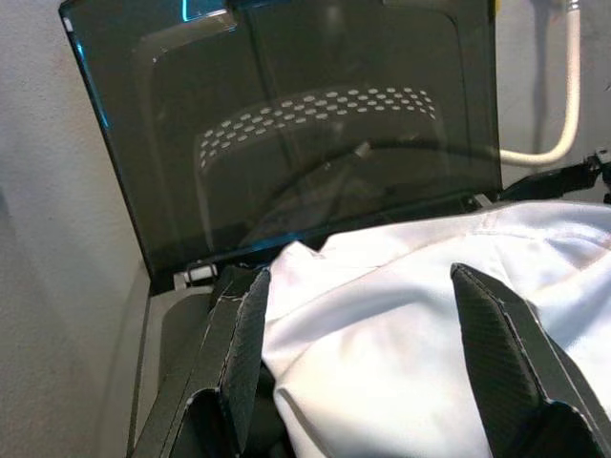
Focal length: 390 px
| extra depth of the spot at pixel (12,342) over the spot at pixel (333,267) (inches) | 4 |
| less depth (the spot at pixel (580,418) vs the spot at pixel (8,234)) | spot at pixel (580,418) |
| the spot at pixel (379,127) z distance from camera (inches) | 17 |
| the spot at pixel (379,127) to the spot at pixel (12,342) dist (inches) | 20 |
| spatial distance the spot at pixel (406,89) to the spot at pixel (492,60) (inches) | 4 |
